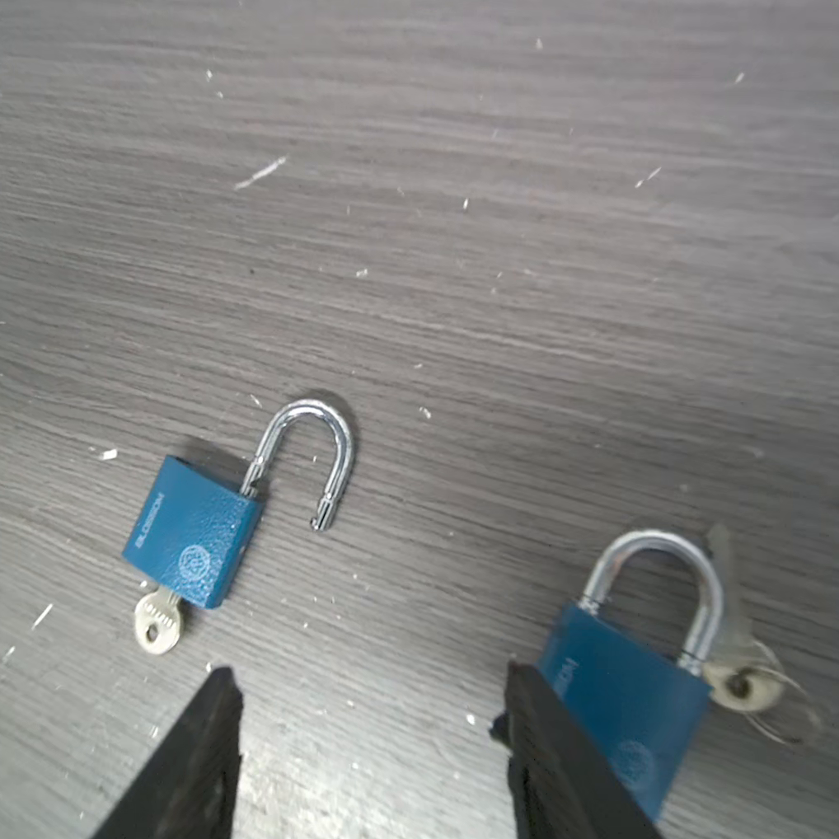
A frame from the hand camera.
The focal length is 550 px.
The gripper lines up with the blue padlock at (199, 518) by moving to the left.
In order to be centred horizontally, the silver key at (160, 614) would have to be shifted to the right.
